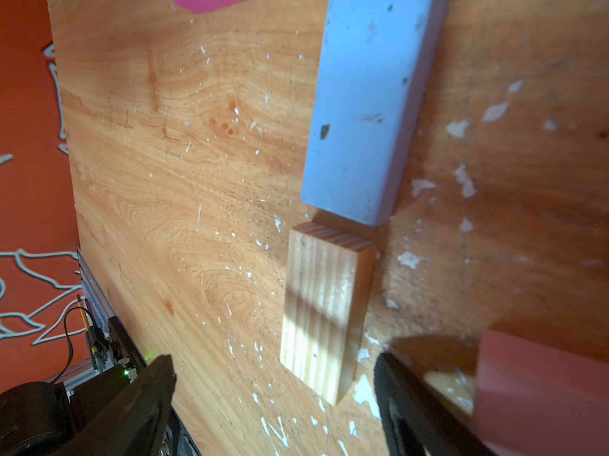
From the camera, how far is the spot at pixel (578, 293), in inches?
2.7 inches
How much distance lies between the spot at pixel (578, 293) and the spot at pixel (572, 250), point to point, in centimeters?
1.0 centimeters
